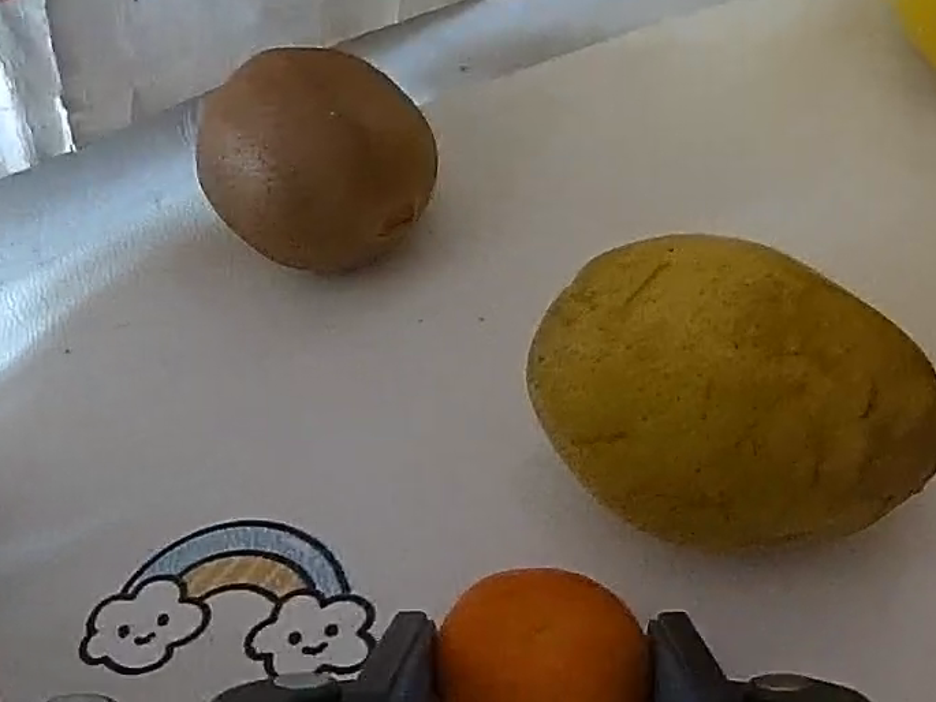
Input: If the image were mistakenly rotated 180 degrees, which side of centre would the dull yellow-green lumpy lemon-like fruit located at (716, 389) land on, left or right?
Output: Left
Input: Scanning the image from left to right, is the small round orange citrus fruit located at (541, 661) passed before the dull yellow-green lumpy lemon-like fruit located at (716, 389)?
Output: Yes
